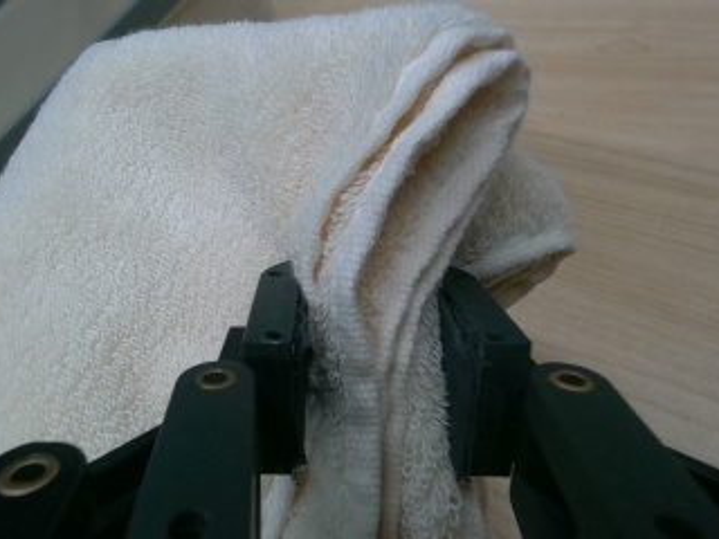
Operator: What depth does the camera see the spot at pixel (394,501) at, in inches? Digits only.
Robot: 3.0
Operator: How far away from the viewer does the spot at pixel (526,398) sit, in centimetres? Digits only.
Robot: 7.1
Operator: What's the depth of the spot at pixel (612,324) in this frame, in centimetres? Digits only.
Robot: 17.2
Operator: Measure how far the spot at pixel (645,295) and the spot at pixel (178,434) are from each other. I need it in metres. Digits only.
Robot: 0.168
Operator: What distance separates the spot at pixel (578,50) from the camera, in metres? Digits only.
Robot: 0.244
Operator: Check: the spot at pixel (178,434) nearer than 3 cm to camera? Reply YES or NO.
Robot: NO
